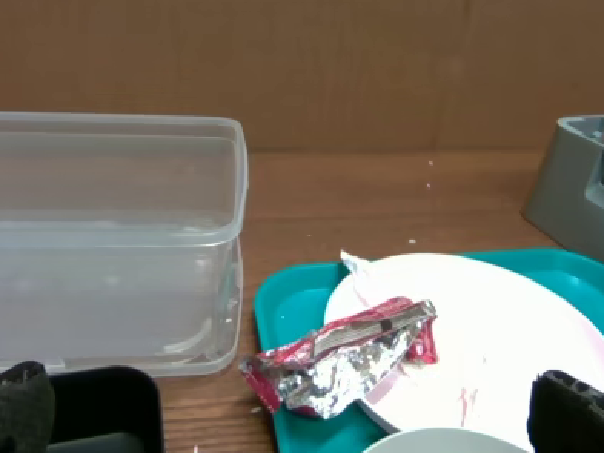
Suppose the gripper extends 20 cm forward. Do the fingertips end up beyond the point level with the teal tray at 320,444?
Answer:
Yes.
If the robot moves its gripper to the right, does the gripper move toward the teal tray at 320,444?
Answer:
Yes.
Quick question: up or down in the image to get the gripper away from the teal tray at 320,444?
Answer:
up
